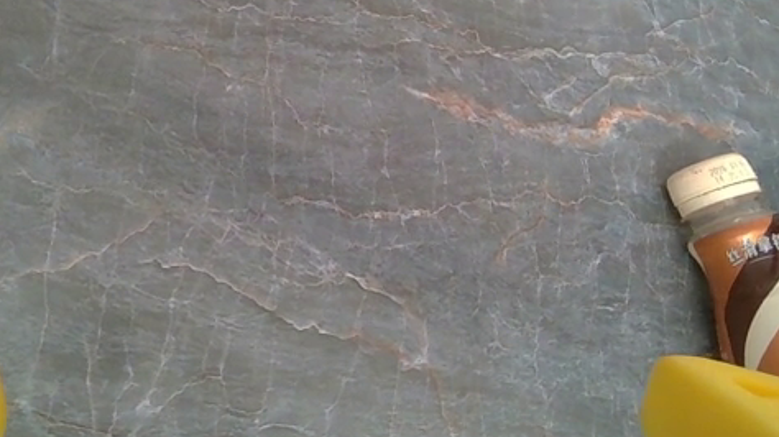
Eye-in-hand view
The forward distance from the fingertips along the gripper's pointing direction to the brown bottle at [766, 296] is 12.7 centimeters.
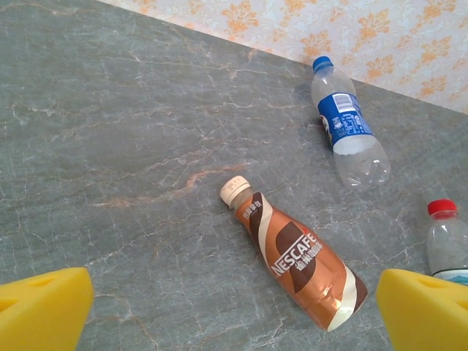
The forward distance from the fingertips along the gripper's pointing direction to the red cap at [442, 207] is 26.5 centimeters.
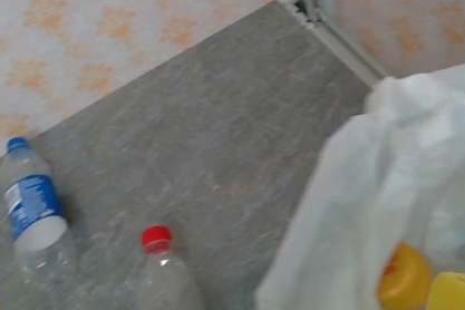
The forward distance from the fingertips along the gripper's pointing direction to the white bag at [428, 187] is 6.1 centimeters.
